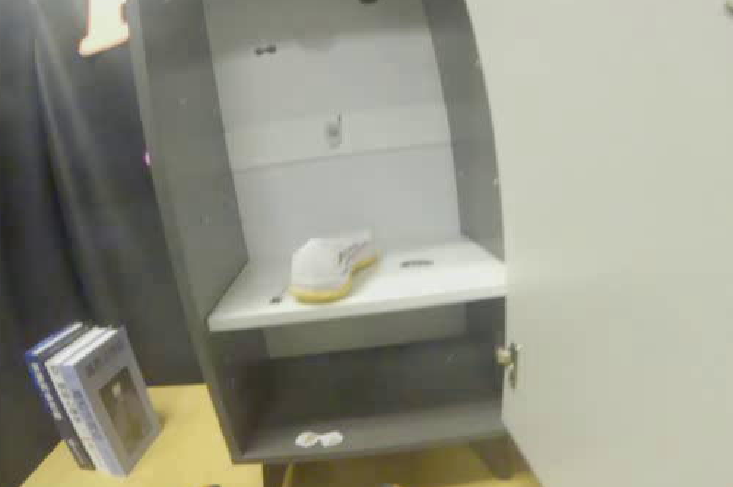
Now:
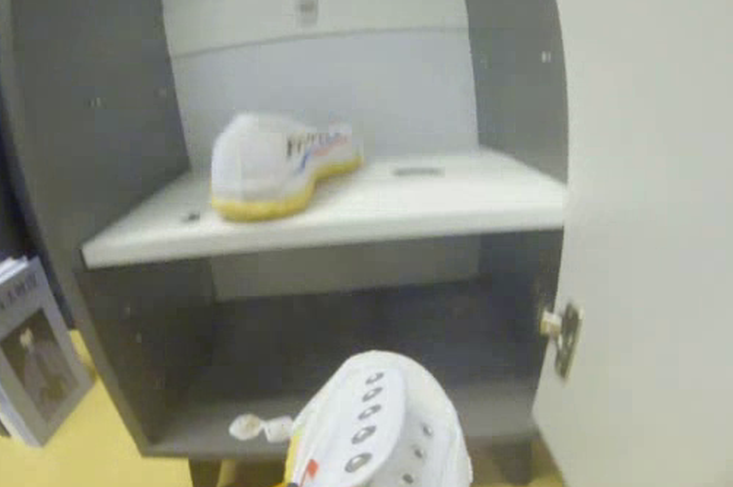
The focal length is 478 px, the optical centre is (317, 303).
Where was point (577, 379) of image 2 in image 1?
[521, 389]
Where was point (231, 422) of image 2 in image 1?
[296, 436]
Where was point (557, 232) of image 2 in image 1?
[503, 298]
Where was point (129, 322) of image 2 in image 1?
[227, 370]
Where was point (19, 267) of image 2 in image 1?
[110, 333]
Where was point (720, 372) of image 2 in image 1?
[586, 369]
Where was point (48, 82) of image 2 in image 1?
[181, 209]
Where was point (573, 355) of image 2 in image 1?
[517, 374]
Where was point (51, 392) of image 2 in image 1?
[133, 433]
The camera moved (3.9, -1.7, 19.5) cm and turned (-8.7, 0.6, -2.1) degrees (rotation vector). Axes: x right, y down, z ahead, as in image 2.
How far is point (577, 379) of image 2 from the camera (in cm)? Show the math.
Same point in image 1: (521, 389)
Lens distortion: too large to triangulate
Depth by eye ≈ 27.9 cm
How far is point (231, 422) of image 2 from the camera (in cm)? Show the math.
Same point in image 1: (296, 436)
Lens distortion: too large to triangulate
Depth by eye ≈ 39.6 cm
